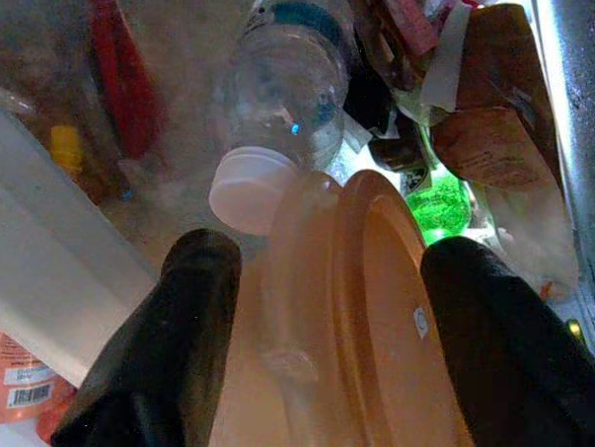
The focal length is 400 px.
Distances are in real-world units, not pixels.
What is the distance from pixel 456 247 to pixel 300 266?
3.7 cm

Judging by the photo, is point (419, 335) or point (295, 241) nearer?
point (295, 241)

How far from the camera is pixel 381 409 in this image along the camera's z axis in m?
0.095

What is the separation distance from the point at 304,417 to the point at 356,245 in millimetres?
46

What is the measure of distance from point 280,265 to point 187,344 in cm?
4.0

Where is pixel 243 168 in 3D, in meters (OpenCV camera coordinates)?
(-0.018, -0.019, 0.139)

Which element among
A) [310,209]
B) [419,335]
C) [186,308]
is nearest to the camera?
[186,308]

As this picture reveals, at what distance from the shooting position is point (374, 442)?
91mm

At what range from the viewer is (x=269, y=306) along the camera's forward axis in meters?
0.098

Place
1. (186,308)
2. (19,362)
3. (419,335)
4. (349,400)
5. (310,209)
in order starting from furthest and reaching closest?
(19,362)
(419,335)
(310,209)
(349,400)
(186,308)

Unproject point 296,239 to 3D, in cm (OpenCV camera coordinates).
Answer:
(0.0, 0.4, 10.7)

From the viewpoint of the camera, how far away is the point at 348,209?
4.71 inches

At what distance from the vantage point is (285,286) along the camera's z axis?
0.098m

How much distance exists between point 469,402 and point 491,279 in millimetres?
24

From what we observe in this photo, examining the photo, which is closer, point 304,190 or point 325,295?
point 325,295

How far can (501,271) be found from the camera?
0.258 ft

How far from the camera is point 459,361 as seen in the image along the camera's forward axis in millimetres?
82

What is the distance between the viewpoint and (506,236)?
0.393 meters

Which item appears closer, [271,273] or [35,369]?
[271,273]

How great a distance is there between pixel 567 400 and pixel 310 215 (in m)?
0.075

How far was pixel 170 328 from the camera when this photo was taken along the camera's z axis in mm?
64

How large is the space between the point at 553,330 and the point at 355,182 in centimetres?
7.7

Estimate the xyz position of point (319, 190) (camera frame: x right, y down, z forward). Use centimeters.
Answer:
(0.7, -1.0, 12.4)
